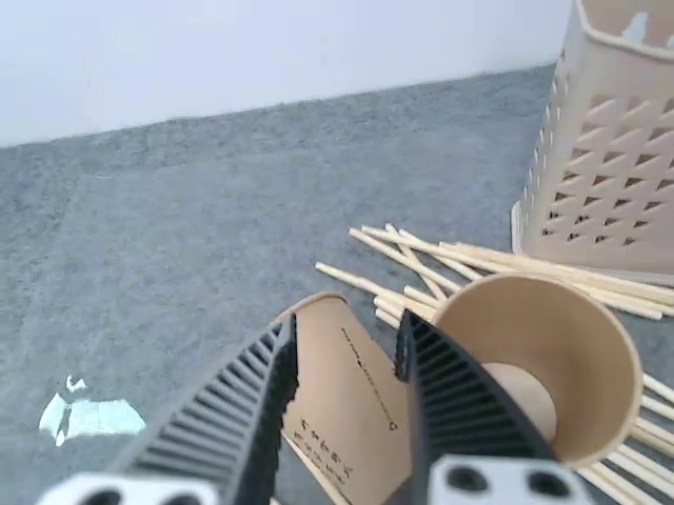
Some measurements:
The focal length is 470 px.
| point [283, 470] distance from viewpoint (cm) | 24.8 |
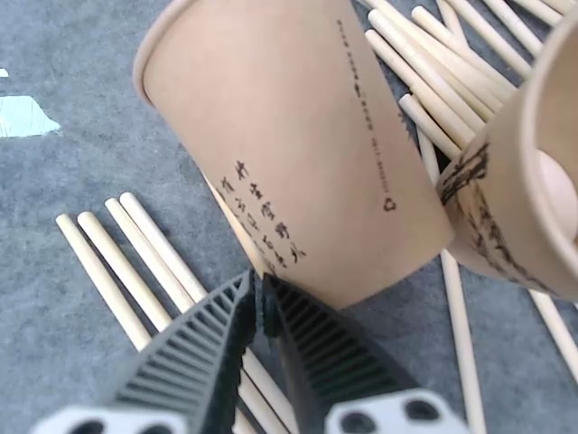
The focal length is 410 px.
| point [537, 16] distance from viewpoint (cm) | 19.1 |
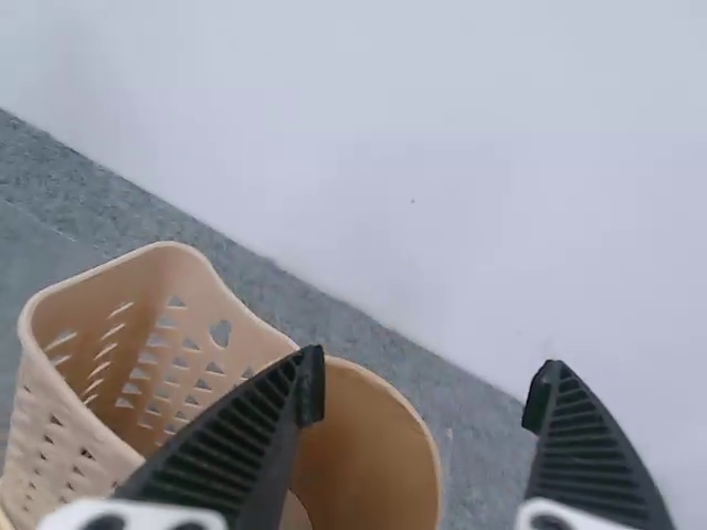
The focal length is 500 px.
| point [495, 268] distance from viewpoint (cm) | 45.6 |
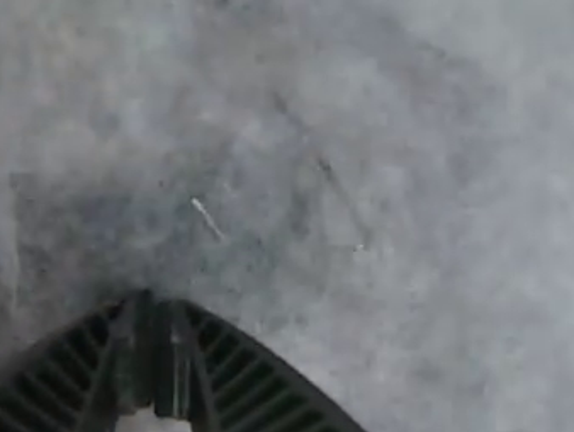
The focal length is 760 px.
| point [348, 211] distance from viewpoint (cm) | 11.9 |
